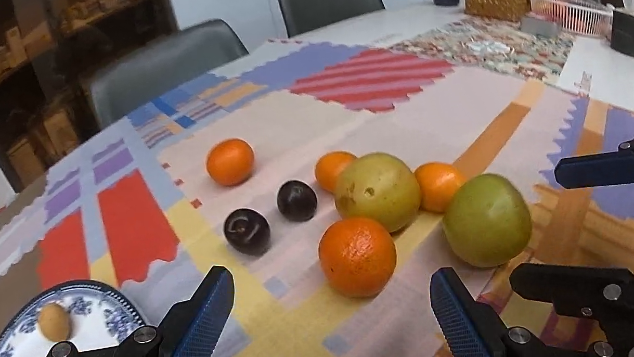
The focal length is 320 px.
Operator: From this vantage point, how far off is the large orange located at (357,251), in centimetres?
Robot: 14.5 cm
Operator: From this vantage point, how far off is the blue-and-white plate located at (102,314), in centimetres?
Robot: 15.6 cm
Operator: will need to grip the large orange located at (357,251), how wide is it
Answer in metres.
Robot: 0.037 m
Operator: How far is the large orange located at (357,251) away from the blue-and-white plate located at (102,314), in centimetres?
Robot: 16.9 cm
